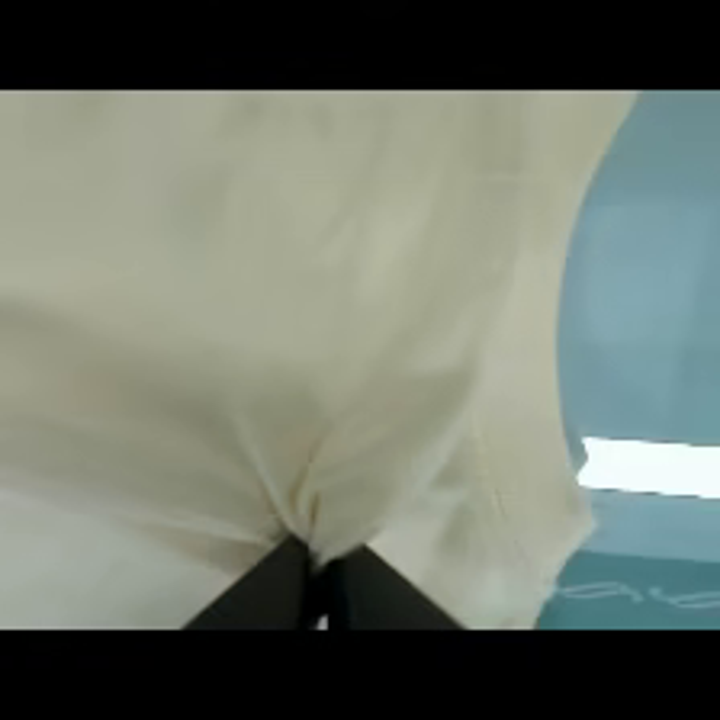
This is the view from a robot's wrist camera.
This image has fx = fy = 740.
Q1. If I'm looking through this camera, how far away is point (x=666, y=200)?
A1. Maybe 19 cm.

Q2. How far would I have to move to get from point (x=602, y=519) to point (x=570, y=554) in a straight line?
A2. About 2 cm, straight-line.

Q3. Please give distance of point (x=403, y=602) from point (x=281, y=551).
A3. Around 4 cm.

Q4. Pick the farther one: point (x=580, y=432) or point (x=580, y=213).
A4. Point (x=580, y=432) is the more distant one.

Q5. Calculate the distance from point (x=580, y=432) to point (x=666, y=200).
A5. It comes to 8 cm.

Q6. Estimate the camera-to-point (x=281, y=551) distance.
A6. Estimated at 17 cm.

